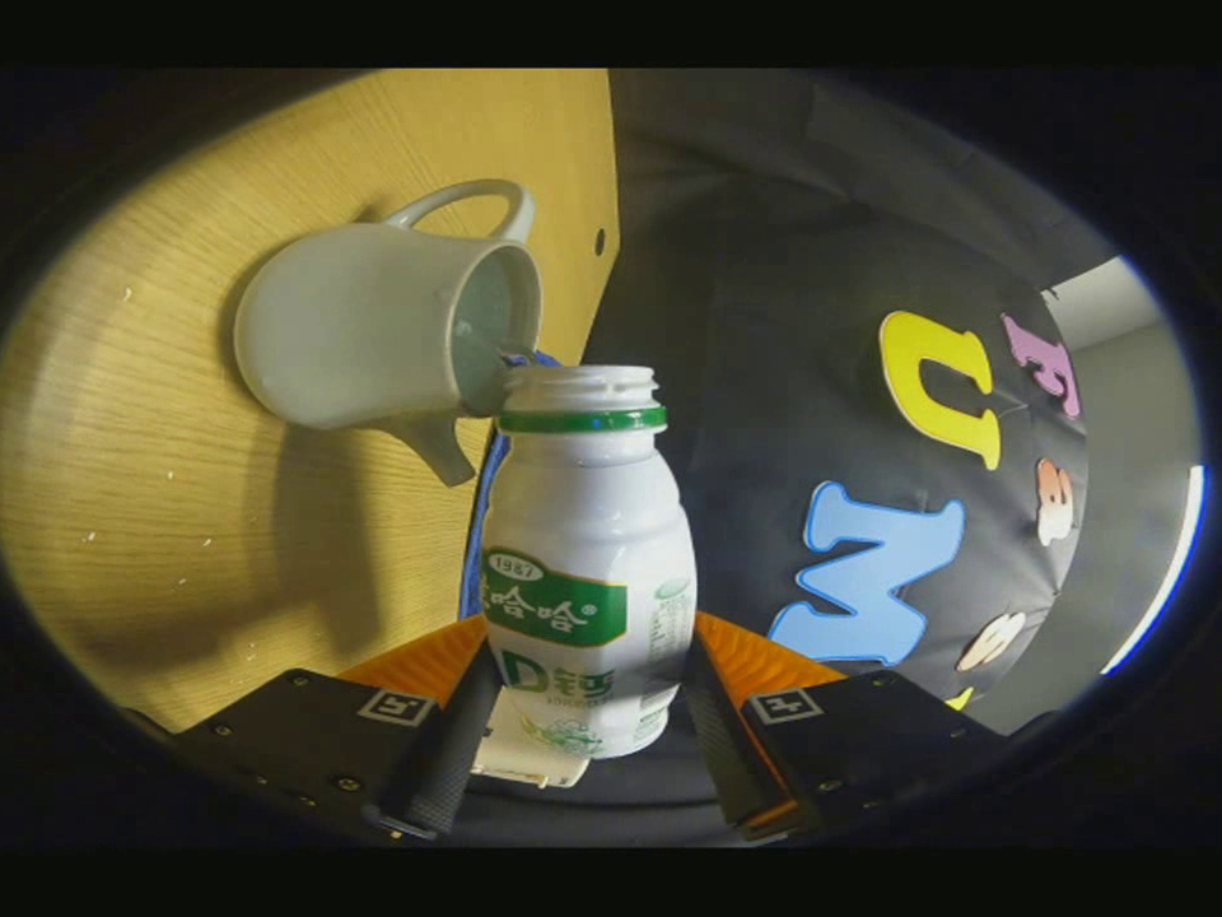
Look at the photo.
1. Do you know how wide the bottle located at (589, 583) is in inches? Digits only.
2.2
